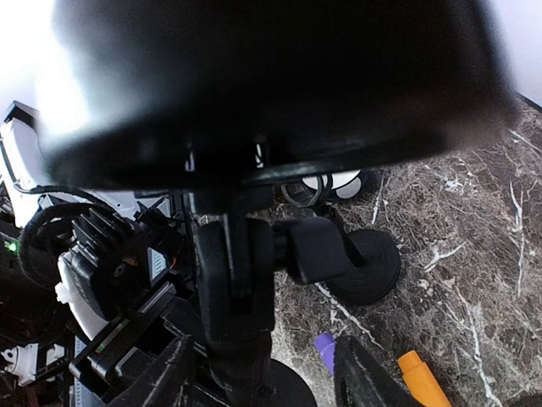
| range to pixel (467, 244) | 320 mm. |
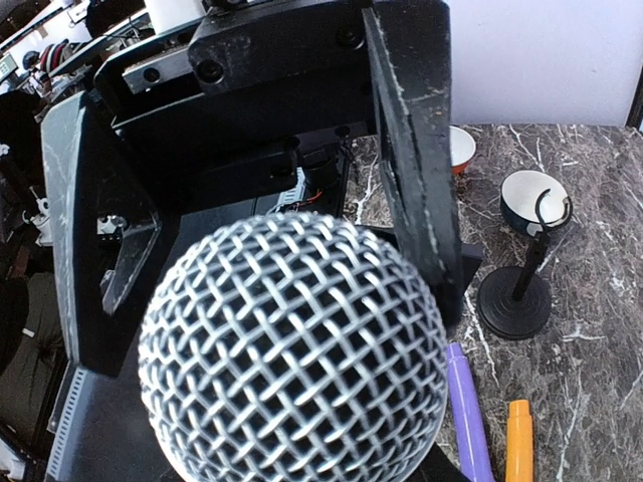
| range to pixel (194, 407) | 57 mm. |
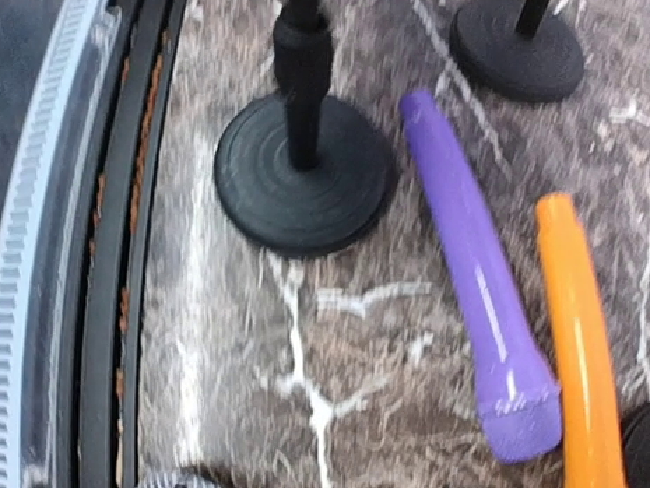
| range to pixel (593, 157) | 313 mm. |
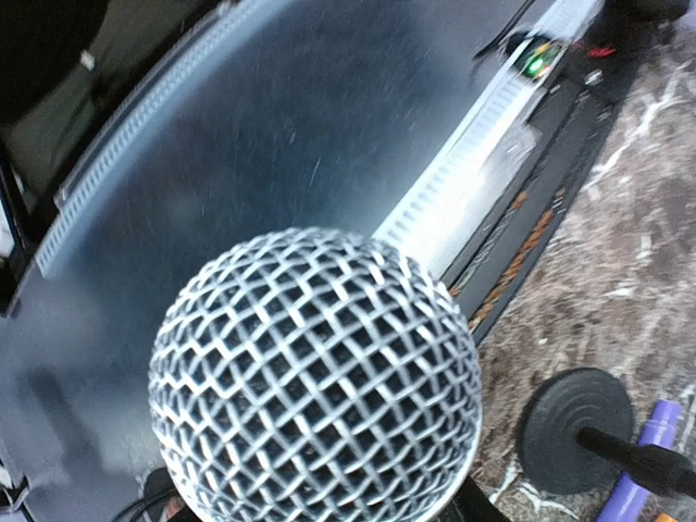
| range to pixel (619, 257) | 267 mm. |
